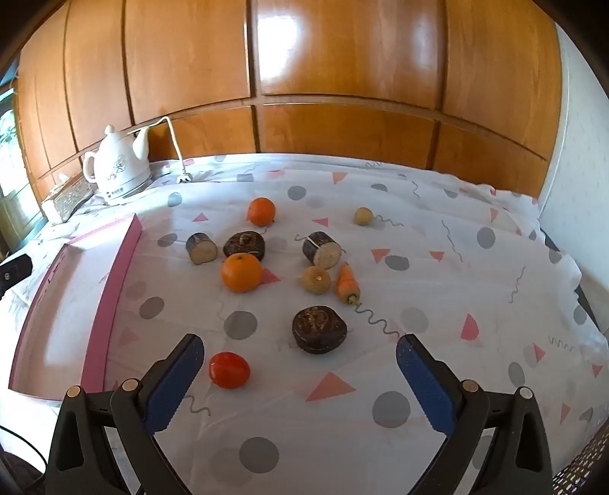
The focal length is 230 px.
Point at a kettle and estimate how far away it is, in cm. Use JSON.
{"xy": [119, 167], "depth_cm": 38.1}
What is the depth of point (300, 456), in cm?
11.9
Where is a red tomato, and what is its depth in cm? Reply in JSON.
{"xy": [229, 370], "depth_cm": 14.8}
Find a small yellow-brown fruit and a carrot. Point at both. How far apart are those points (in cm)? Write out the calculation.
Small yellow-brown fruit: pixel (316, 279), depth ≈ 22.1 cm
Carrot: pixel (347, 289), depth ≈ 21.3 cm
Difference in the image plane ≈ 3.0 cm
Depth difference = 22.1 − 21.3 = 0.8 cm
Distance = √(difference in the image plane² + depth difference²) = √(3.0² + 0.8²) = 3.1 cm
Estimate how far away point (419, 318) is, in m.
0.203
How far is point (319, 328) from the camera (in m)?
0.176
